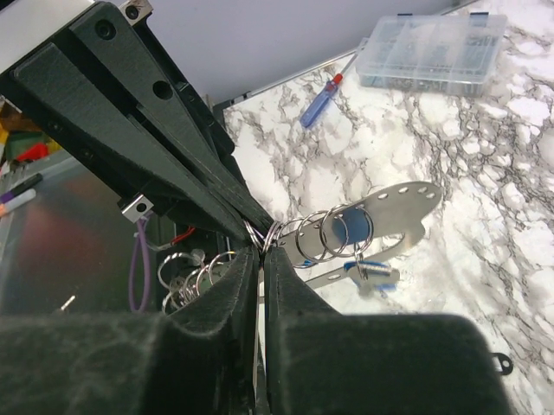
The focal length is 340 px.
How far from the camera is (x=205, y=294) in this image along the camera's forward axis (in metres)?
0.091

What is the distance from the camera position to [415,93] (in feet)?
1.824

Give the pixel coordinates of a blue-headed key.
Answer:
(368, 275)

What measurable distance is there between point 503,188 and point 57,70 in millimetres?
485

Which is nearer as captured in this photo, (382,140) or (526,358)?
(526,358)

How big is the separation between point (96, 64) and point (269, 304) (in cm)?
13.9

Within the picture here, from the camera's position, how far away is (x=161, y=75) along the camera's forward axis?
0.503 feet

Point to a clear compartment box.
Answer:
(433, 52)

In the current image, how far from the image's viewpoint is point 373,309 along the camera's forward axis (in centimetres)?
41.9

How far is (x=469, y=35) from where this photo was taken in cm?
53.0

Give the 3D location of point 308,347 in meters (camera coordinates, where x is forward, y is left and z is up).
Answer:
(0.030, -0.003, -0.012)

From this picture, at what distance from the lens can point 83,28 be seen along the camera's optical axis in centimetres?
13.9

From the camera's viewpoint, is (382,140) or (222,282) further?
(382,140)

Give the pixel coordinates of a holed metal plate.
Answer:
[402,203]

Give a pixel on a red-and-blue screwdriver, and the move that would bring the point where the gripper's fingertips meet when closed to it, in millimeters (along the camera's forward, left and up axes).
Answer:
(318,102), offset (449, -75, 209)

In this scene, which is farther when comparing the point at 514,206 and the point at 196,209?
the point at 514,206

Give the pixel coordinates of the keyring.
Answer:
(279, 232)

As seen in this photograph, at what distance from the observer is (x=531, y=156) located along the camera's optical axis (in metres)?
0.444

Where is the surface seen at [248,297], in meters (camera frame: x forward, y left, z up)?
(0.087, 0.008, -0.023)

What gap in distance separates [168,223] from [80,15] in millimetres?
482

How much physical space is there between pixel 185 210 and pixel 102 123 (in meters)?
0.061

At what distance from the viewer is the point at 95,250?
627 millimetres
